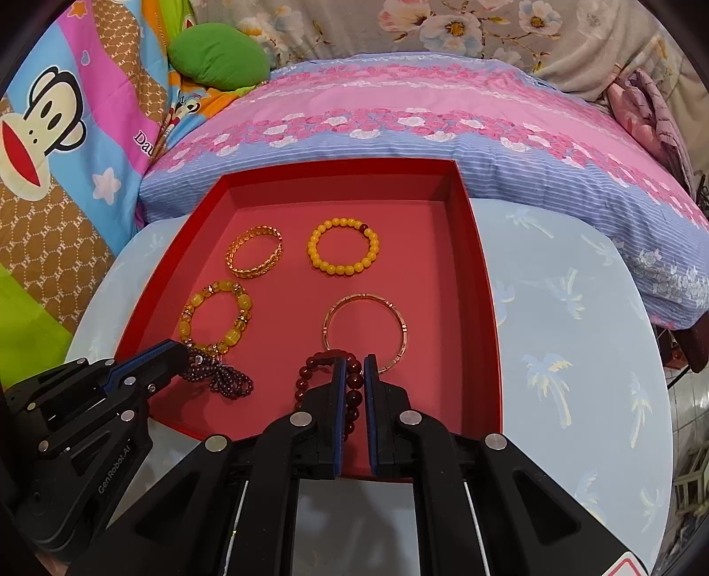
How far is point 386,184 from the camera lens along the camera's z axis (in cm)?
24.7

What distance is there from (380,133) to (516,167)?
6.59 inches

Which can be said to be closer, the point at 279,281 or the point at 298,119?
the point at 279,281

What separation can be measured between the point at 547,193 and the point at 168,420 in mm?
435

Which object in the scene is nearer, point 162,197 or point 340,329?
point 340,329

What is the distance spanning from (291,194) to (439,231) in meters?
0.154

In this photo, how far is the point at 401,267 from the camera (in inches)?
8.34

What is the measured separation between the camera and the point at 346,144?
0.930 ft

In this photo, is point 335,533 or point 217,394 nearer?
point 335,533

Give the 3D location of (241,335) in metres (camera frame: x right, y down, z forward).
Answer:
(-0.086, 0.028, 0.193)

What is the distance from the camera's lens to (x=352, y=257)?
0.224 metres

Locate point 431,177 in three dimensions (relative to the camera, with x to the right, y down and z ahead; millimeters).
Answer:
(70, -113, 232)

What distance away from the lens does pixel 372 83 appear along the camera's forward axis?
1.543 ft

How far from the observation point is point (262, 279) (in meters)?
0.222

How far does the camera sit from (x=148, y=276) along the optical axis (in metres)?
0.253

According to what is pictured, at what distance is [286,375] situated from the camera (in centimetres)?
17.2

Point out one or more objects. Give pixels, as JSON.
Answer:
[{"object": "thin rose-gold bangle", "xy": [366, 327]}, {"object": "dark purple bead strand", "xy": [220, 373]}]
